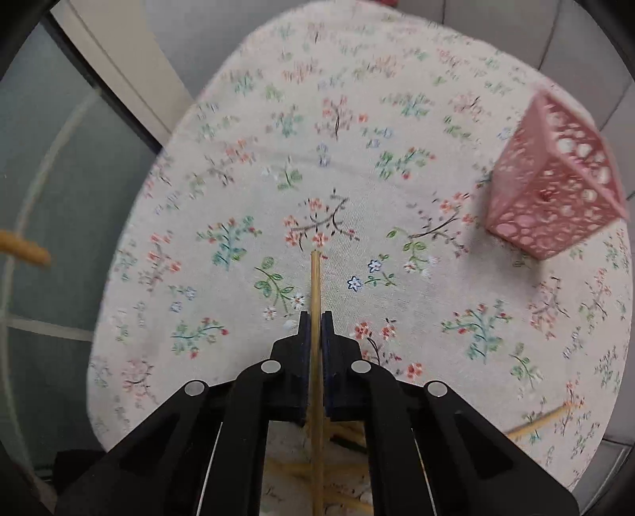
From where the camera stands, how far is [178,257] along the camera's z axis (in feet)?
0.65

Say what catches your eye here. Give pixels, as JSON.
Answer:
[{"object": "pale bamboo chopstick", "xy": [315, 281]}, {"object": "pink basket", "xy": [551, 190]}]

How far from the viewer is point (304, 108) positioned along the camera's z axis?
0.23 m

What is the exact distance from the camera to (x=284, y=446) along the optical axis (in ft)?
0.46

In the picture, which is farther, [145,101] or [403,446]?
[145,101]

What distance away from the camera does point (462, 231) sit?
6.68 inches

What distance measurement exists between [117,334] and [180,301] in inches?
4.13

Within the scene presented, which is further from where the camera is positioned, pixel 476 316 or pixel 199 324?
pixel 199 324

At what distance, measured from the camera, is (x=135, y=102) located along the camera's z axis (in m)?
0.16

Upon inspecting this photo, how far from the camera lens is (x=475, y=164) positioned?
7.20 inches

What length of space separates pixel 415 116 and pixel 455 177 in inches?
3.19

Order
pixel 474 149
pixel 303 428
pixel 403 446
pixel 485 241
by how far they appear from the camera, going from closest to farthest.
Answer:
pixel 403 446 < pixel 303 428 < pixel 485 241 < pixel 474 149

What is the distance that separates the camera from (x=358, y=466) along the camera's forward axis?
4.74 inches

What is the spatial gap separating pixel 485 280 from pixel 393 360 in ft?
0.30

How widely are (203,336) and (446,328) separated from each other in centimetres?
18.5

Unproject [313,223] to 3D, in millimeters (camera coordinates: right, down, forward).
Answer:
(-3, -28, 190)

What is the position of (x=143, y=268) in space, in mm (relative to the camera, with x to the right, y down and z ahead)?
(-176, 9, 202)

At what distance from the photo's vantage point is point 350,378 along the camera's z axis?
74mm
